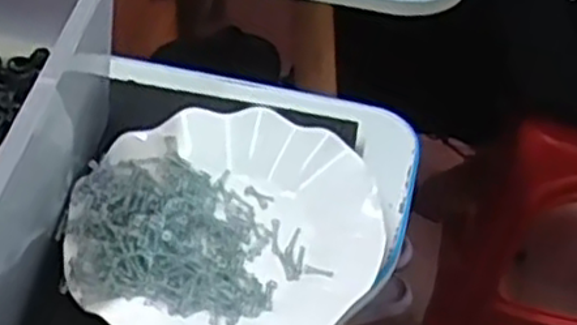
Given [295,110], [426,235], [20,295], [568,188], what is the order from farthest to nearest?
[426,235] > [568,188] > [295,110] > [20,295]

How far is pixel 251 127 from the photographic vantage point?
21.92 inches

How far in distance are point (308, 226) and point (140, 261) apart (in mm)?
105

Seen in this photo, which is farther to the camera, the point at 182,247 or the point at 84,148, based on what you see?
the point at 84,148

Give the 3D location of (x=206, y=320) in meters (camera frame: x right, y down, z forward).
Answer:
(-0.045, 0.088, 0.463)

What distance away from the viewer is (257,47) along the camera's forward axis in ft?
4.757

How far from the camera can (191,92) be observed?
2.021 feet

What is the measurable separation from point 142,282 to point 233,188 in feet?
0.311

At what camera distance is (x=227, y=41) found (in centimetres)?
144.3

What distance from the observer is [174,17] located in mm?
1417

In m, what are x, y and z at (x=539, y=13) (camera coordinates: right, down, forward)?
(0.247, -0.147, 0.821)

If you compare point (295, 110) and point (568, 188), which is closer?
point (295, 110)

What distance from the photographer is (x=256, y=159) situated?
551 millimetres

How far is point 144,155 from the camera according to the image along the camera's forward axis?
535 millimetres

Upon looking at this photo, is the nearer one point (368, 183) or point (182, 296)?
point (182, 296)

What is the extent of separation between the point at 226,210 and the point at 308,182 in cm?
5.6

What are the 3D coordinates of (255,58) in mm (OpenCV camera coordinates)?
(-59, -184, 1473)

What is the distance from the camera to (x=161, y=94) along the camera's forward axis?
1.986 feet

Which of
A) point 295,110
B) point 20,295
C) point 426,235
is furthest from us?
point 426,235

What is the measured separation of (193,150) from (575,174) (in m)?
0.544

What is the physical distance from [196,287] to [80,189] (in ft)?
0.308

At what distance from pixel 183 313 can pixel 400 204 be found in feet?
0.587

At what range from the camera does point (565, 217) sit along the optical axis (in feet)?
4.493
